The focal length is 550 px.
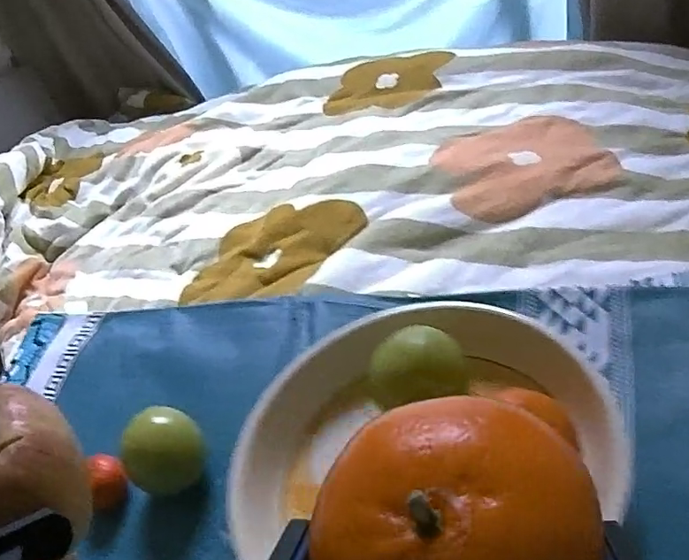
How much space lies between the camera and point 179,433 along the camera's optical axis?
0.299 m

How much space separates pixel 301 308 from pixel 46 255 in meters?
0.972

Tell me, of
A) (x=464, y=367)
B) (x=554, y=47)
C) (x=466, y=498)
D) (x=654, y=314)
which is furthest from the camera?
(x=554, y=47)

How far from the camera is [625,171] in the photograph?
698 millimetres

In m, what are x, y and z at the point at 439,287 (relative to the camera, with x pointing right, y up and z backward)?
(0.113, -0.009, -0.647)

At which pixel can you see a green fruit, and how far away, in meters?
(162, 450), 0.291 meters

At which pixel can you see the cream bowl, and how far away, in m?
(263,445), 0.286 m

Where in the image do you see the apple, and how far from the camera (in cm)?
(6,464), 14.6 cm

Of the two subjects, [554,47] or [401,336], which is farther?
[554,47]

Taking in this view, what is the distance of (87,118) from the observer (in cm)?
172.0

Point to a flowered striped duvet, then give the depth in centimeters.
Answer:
[448, 188], 77.6 centimeters

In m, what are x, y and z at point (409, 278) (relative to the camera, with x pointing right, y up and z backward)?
(0.080, 0.002, -0.674)

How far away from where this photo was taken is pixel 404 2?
4.539 feet

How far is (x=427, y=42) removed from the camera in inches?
56.84

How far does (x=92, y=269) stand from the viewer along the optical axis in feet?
3.329

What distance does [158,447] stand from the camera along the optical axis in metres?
0.292

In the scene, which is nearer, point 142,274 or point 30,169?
point 142,274

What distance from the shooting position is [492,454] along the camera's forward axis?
0.087 m

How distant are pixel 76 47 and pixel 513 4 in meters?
1.363

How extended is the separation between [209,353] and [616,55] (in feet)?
3.222
